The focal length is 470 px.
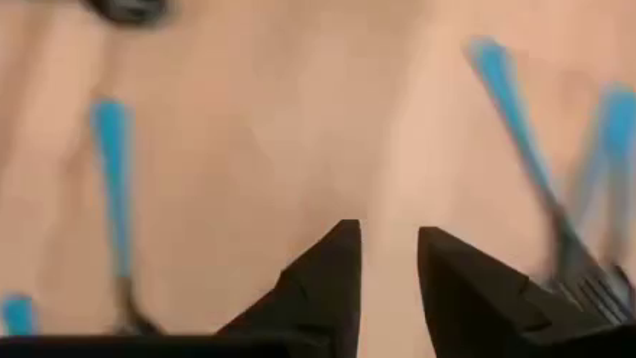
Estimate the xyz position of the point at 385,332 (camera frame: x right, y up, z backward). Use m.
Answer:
(0.043, -0.098, -0.299)

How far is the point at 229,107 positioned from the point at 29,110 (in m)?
0.125

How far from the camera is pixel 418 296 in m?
0.300

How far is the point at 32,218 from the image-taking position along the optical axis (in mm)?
302

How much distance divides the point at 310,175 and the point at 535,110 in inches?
6.23

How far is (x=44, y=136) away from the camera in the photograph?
0.304 metres

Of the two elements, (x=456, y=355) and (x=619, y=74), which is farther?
(x=619, y=74)

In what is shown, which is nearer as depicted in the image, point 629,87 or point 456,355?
point 456,355

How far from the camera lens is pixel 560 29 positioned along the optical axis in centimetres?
30.8

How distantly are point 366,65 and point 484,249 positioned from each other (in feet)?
0.472

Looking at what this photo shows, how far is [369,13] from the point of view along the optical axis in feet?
1.011

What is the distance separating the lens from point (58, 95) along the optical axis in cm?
30.5

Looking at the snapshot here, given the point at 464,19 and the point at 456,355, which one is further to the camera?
the point at 464,19

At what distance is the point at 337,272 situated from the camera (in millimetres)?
77

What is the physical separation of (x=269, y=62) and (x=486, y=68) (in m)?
0.145

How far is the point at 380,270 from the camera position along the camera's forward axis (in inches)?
11.85

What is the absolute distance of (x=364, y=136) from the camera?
11.99 inches

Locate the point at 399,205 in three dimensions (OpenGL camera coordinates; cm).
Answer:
(5.4, -1.7, -30.3)

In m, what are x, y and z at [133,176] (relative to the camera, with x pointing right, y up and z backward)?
(-0.116, 0.002, -0.303)

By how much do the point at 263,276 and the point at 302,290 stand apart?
0.776ft

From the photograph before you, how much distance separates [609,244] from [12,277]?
383mm
